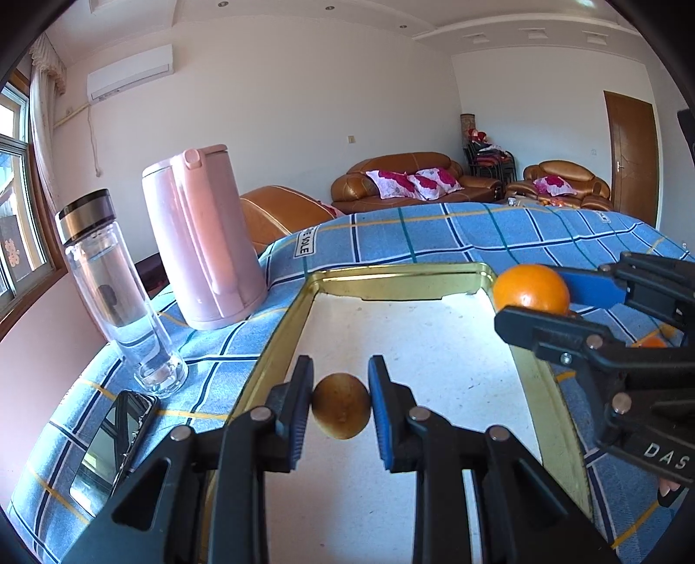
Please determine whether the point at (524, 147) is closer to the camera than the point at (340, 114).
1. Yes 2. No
2
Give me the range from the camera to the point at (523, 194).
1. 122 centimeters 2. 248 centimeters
2
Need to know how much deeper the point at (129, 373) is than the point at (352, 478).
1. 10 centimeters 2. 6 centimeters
1
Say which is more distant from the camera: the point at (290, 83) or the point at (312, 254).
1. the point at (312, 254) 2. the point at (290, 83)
2
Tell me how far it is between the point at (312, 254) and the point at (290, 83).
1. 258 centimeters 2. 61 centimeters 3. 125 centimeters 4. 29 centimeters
1
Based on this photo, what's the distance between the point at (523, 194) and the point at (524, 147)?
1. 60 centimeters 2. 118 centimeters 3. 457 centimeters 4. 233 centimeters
2
